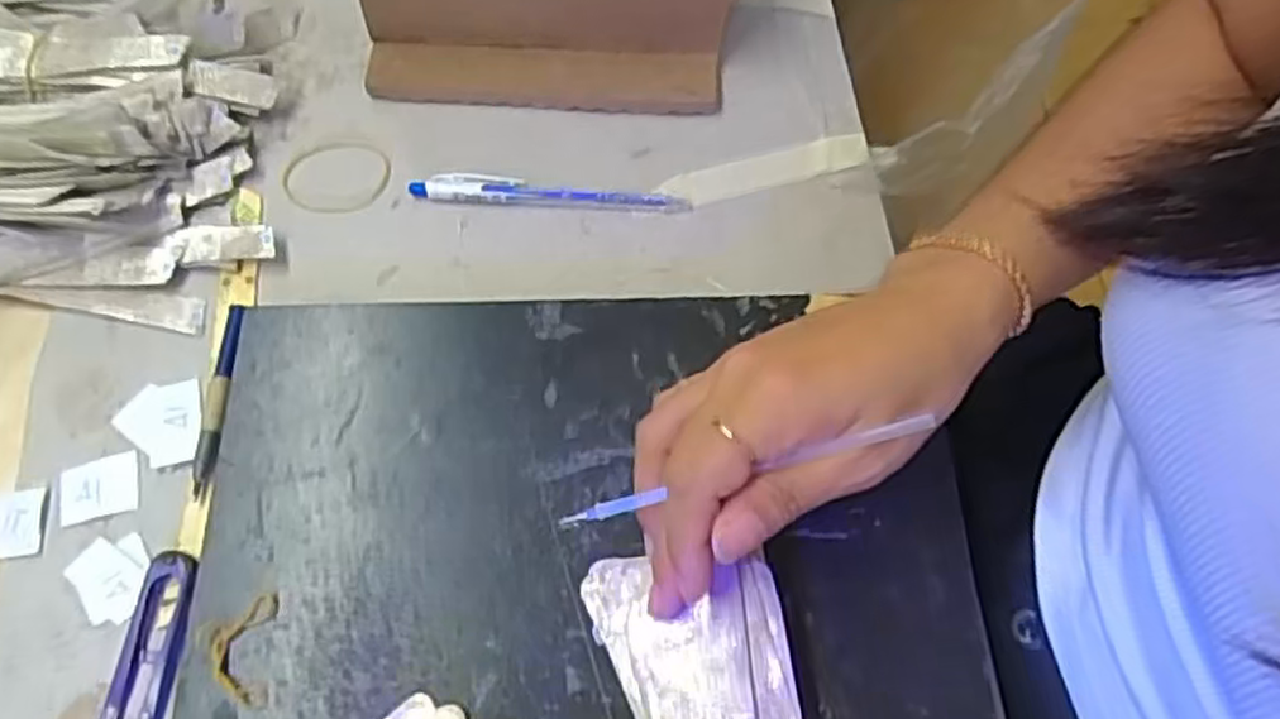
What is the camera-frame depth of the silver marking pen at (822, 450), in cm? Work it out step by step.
Edges: (560, 524), (937, 421)
True size across the view ≈ 13.0 cm
Size in pixels = sqrt((937 - 560)^2 + (524 - 421)^2) = 391 px
Focal length ≈ 920 px
Distance from the camera = focal length * true size / size in pixels = 920 * 13.0 / 391 = 30.6 cm
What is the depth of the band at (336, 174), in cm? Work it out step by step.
Edges: (280, 178), (391, 178)
True size across the view ≈ 5.6 cm
Size in pixels = 391 - 280 = 111 px
Distance from the camera = focal length * true size / size in pixels = 920 * 5.6 / 111 = 46.4 cm
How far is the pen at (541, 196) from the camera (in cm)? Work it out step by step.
Edges: (406, 187), (681, 198)
True size across the view ≈ 13.8 cm
Size in pixels = sqrt((681 - 406)^2 + (198 - 187)^2) = 275 px
Distance from the camera = focal length * true size / size in pixels = 920 * 13.8 / 275 = 46.2 cm
